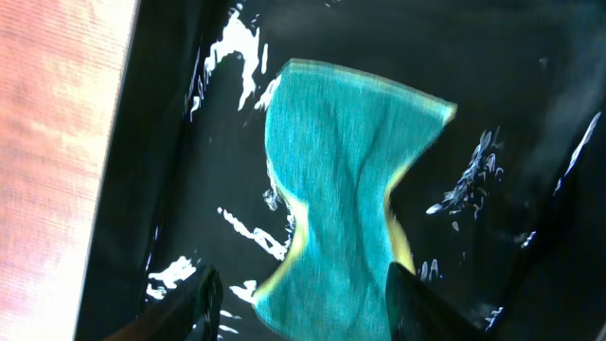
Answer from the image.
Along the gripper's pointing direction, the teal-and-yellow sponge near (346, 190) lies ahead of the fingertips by 2.4 centimetres.
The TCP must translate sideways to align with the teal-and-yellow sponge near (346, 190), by 1.6 centimetres right.
